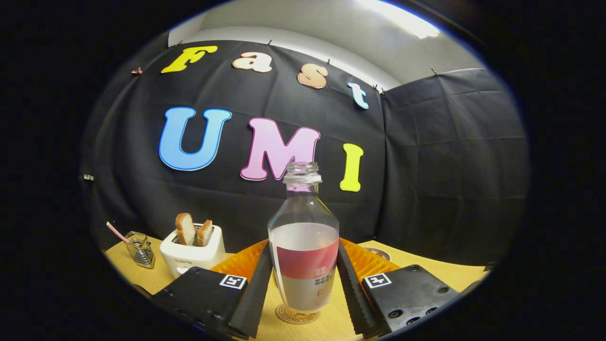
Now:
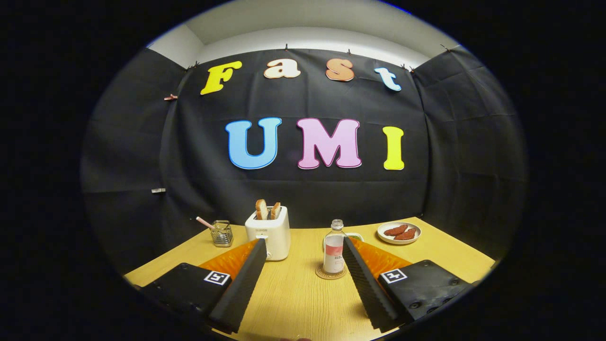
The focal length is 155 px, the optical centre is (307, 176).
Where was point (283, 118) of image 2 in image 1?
[235, 113]
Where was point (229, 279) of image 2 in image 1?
on the gripper
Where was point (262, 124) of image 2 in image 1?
[208, 115]
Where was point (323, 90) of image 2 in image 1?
[289, 92]
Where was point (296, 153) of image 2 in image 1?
[240, 158]
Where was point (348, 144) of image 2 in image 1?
[304, 156]
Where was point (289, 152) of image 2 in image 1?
[231, 156]
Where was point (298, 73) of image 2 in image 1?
[269, 69]
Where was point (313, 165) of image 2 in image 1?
[259, 175]
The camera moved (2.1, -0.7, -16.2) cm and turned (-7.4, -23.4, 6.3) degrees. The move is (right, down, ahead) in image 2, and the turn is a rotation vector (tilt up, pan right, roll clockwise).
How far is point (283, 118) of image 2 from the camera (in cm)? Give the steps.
Same point in image 1: (235, 113)
Lens distortion: too large to triangulate
Depth by eye ≈ 74.8 cm
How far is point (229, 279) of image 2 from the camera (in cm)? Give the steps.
Same point in image 1: it moves with the camera, so can't triangulate
Depth by eye ≈ 6.4 cm
